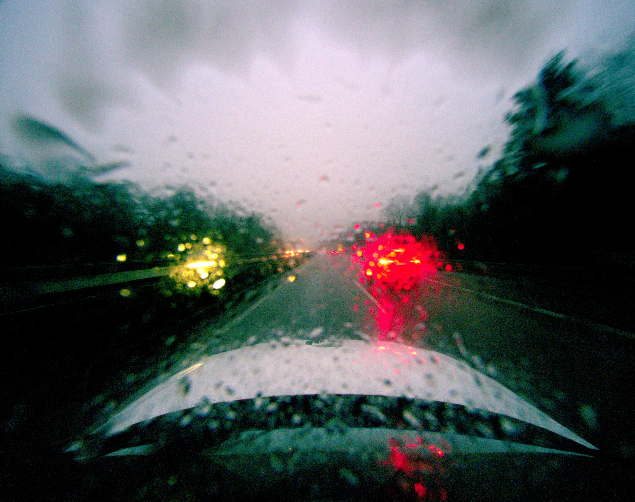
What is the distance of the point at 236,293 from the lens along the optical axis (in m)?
8.29

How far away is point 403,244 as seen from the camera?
886cm

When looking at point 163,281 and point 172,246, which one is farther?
point 172,246

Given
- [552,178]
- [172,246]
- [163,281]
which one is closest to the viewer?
[163,281]

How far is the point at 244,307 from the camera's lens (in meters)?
6.60

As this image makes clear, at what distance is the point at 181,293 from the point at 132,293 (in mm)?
3136

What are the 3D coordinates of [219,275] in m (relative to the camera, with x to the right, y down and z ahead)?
(-3.66, 0.91, 8.48)

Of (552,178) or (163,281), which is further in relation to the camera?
(552,178)

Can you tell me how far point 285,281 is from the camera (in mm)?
12050

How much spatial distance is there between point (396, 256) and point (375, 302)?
9.08ft

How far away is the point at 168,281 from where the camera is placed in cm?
570

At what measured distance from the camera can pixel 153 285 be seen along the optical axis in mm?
5263

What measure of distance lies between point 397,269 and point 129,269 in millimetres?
7961

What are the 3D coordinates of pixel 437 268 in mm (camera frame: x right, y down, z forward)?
(4302, 690, 8812)

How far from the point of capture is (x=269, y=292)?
347 inches

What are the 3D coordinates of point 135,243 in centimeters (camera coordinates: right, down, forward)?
(-2975, -91, 3786)

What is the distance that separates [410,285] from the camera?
8.79m

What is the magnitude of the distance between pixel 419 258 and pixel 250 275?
8.87m

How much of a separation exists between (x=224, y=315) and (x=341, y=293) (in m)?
3.83

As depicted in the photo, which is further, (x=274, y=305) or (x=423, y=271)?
(x=423, y=271)

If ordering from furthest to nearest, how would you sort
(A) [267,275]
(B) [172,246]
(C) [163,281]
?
1. (B) [172,246]
2. (A) [267,275]
3. (C) [163,281]

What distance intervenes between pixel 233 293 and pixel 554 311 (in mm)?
8860

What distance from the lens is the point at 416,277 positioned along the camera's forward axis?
29.0ft
